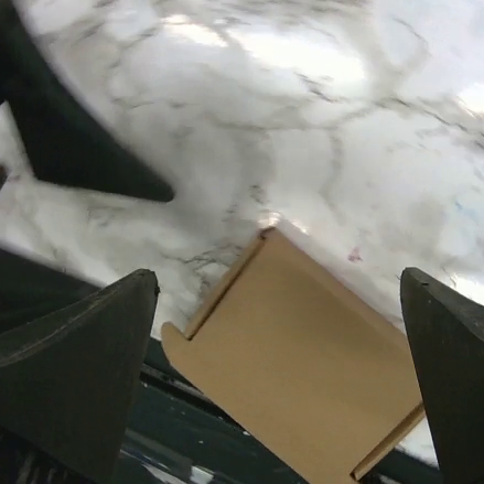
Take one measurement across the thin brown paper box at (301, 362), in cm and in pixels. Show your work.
Real size ≈ 13.4 cm
Edge pixels: (215, 288), (396, 443)
Size in pixels = √((396 - 215)² + (443 - 288)²) = 238 px
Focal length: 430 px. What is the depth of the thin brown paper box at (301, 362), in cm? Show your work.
Depth = focal length × real size / size in pixels = 430 × 13.4 / 238 = 24.2 cm
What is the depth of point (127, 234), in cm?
29.1
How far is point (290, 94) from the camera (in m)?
0.25
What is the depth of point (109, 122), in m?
0.28
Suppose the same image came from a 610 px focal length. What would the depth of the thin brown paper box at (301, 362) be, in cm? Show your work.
Depth = focal length × real size / size in pixels = 610 × 13.4 / 238 = 34.3 cm
